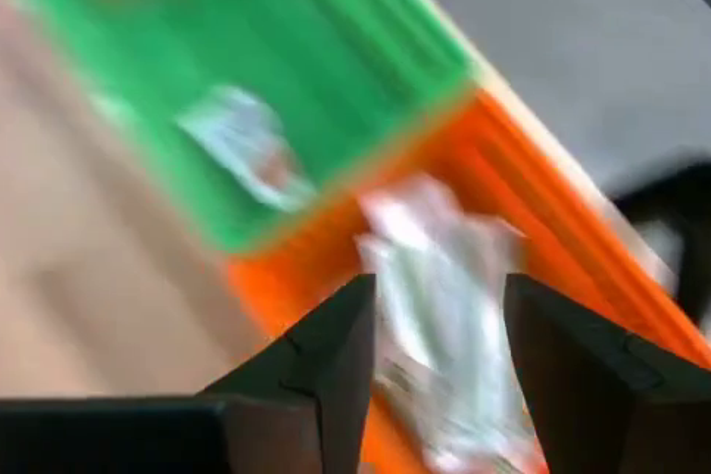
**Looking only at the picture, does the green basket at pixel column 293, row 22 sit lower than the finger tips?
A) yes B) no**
B)

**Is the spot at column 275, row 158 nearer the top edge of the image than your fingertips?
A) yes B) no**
A)

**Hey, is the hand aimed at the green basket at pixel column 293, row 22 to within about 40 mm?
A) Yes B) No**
B)

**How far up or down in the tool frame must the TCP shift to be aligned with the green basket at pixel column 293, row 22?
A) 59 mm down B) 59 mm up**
B)

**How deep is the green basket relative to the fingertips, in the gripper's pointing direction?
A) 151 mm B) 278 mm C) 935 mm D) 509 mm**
A)

